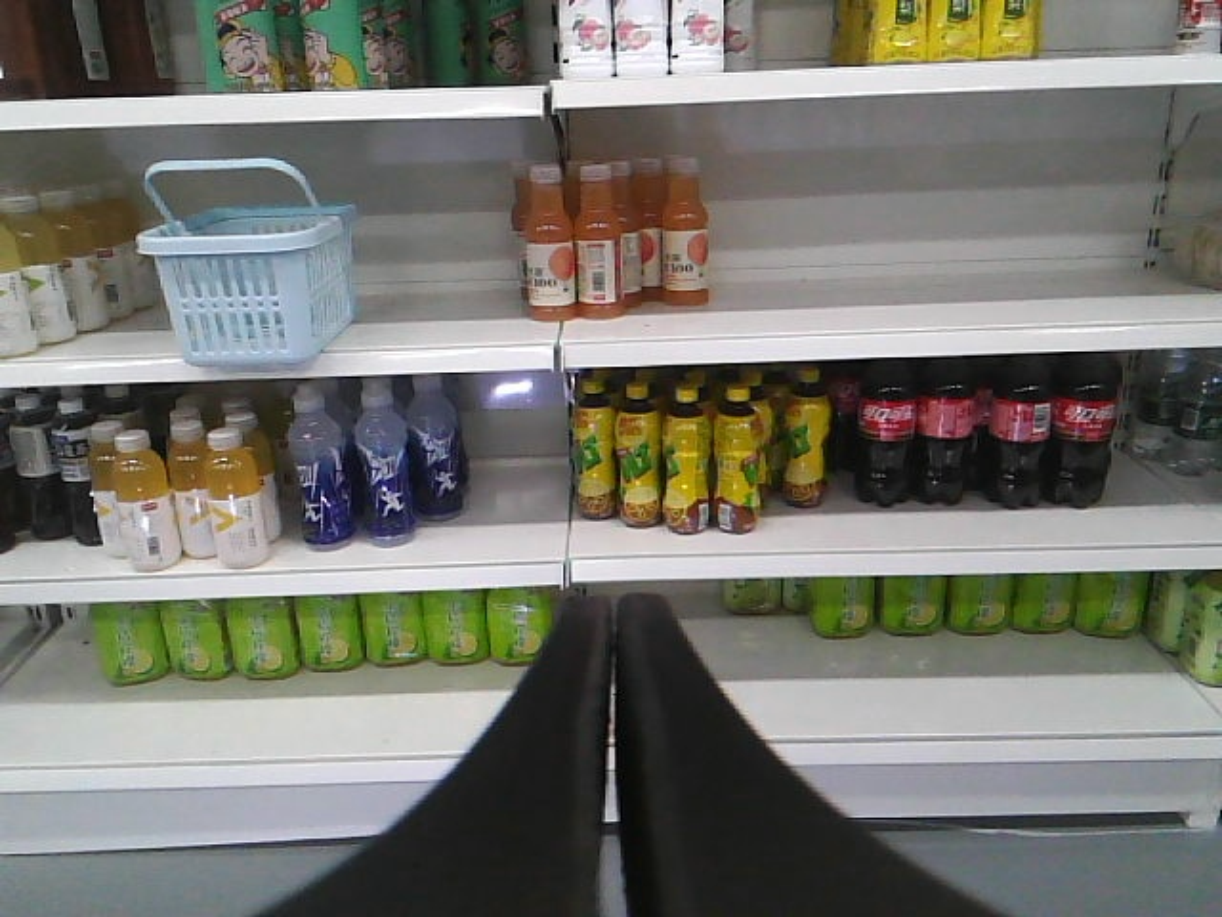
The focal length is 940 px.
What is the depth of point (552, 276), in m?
1.23
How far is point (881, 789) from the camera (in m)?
1.32
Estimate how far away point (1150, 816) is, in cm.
133.5
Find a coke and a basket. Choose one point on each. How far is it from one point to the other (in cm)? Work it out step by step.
Coke: at (888, 390), depth: about 131.0 cm
Basket: at (256, 277), depth: about 104.2 cm
Offset in the image plane: about 78.3 cm
Depth offset = 131.0 - 104.2 = 26.8 cm
Distance = sqrt(offset in the image plane^2 + depth offset^2) = sqrt(78.3^2 + 26.8^2) = 82.8 cm
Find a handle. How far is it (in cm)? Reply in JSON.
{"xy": [163, 167], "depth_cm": 102.8}
